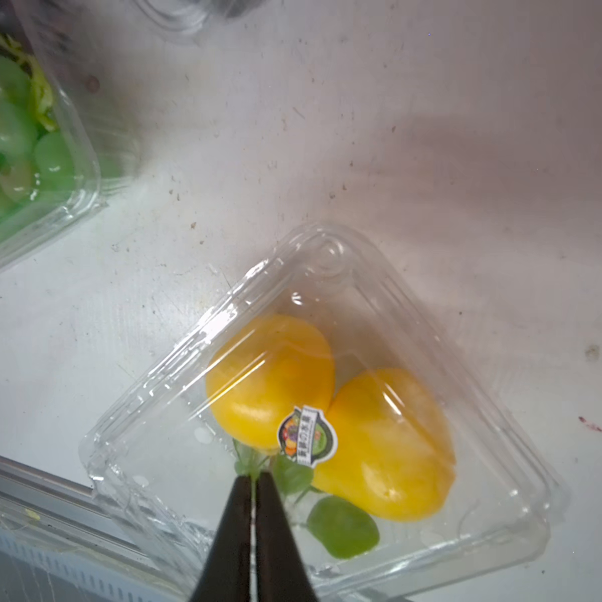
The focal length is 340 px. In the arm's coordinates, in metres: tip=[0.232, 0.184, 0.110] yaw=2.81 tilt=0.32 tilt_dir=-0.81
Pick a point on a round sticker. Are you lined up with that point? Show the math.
Round sticker: pixel (306, 435)
Spot straight below the gripper: (292, 395)
Gap right in the picture: about 0.008 m
Gap up in the picture: about -0.013 m
Picture right, in the arm's axes = (cos(yaw), sin(yaw)) = (cos(2.81), sin(2.81)) = (-0.946, 0.326)
Picture up, in the arm's axes = (-sin(yaw), cos(yaw)) = (-0.326, -0.946)
Move = gap right * picture right + gap up * picture up = 0.008 * (-0.946, 0.326) + (-0.013) * (-0.326, -0.946) = (-0.003, 0.015) m
Target = tip + move = (0.232, 0.184) + (-0.003, 0.015) = (0.229, 0.199) m
Length of the move = sqrt((-0.003)^2 + 0.015^2) = 0.015 m
Lined up (within 0.02 m)? 0.015 < 0.02, so yes
